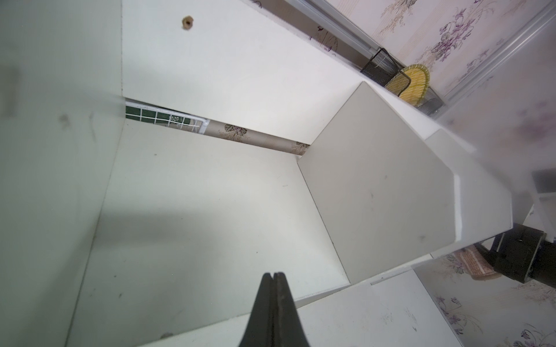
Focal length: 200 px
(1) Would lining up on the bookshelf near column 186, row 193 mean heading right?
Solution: no
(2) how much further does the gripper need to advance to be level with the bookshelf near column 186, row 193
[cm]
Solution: 6 cm
